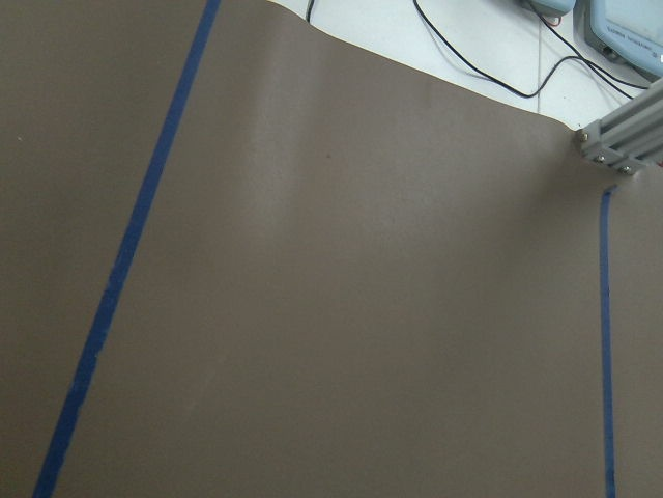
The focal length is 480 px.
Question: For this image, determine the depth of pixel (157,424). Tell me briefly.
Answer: Pixel (157,424) has a depth from the camera of 11.4 inches.

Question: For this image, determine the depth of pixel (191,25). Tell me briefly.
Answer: Pixel (191,25) has a depth from the camera of 14.8 inches.

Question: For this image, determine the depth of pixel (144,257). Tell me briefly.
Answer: Pixel (144,257) has a depth from the camera of 12.4 inches.

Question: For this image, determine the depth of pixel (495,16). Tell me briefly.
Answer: Pixel (495,16) has a depth from the camera of 25.6 inches.

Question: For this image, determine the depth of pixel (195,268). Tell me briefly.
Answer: Pixel (195,268) has a depth from the camera of 12.7 inches.

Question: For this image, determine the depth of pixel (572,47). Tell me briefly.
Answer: Pixel (572,47) has a depth from the camera of 27.0 inches.

